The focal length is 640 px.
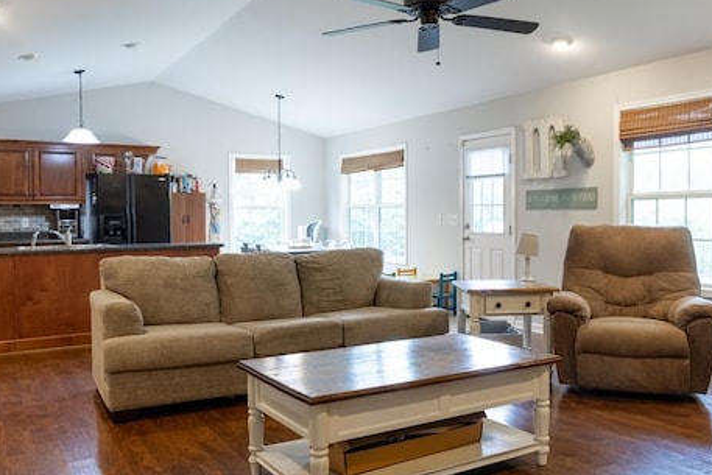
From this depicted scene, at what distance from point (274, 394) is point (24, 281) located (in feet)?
12.1

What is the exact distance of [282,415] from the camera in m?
2.60

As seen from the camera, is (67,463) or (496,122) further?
(496,122)

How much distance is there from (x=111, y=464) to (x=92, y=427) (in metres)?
0.63

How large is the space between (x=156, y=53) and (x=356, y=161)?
3154mm

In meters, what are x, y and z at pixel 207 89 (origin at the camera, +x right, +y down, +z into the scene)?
(-1.97, -1.97, 8.56)

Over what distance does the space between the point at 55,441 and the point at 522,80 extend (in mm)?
4719

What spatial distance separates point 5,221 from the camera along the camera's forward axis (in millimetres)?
7803

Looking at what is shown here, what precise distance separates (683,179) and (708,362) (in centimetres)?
176

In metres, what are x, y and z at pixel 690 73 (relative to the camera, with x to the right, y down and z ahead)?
(2.54, -1.24, 4.71)

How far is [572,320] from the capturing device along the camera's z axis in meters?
3.98

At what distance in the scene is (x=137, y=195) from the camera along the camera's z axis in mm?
7826

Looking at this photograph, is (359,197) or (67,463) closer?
(67,463)

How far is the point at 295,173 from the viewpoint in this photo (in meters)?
9.60

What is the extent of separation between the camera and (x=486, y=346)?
3.13 metres

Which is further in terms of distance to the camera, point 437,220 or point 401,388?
point 437,220

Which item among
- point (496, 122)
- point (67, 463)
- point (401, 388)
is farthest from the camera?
point (496, 122)

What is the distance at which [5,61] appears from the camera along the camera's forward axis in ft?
19.0

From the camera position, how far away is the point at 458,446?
278 cm

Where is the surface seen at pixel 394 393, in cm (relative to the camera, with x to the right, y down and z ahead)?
(15, 60, 248)

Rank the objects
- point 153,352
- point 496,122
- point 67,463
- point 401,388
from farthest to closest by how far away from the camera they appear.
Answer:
point 496,122, point 153,352, point 67,463, point 401,388

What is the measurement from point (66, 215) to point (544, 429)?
6994 millimetres

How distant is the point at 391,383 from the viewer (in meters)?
2.46
